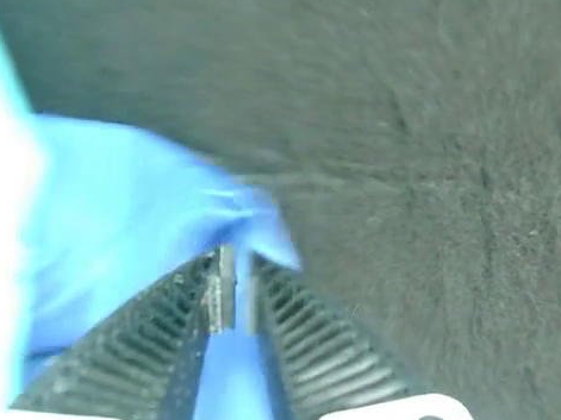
Prompt: What's the range from the camera to the point at (481, 79), in cm? Return JSON.
Response: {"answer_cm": 14.6}

Prompt: In this image, which is closer: the point at (317, 208) or the point at (157, 327)? Return JSON.
Response: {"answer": "point at (157, 327)"}

Prompt: If you measured from the camera, would the point at (139, 402) or the point at (465, 370) be closer? Return JSON.
Response: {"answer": "point at (139, 402)"}

